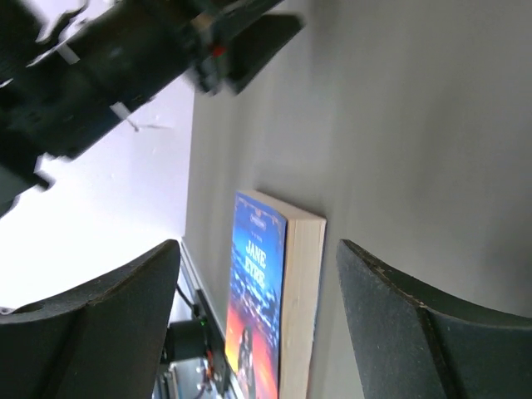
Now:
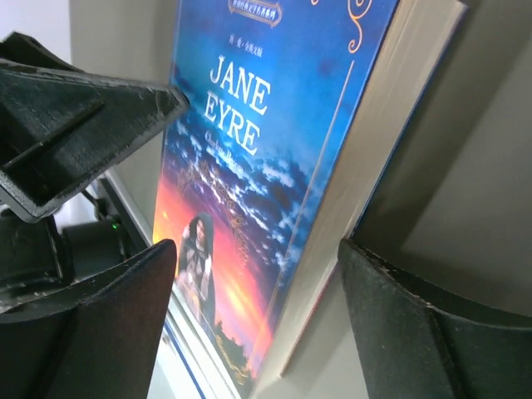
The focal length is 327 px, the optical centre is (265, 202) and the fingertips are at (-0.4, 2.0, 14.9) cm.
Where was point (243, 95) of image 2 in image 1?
[257, 259]
